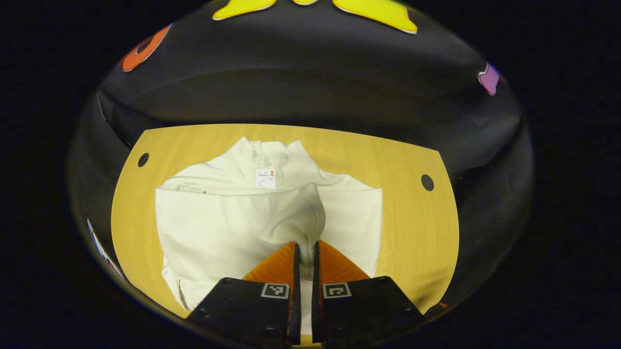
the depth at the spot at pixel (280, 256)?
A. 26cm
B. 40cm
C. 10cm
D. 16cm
C
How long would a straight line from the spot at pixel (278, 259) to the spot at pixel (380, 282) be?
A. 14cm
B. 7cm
B
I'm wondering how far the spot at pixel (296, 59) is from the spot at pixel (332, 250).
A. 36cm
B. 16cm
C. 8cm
A
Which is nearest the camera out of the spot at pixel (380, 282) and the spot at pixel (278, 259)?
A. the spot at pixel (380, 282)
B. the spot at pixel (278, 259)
A
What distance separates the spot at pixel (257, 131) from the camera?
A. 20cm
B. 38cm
B
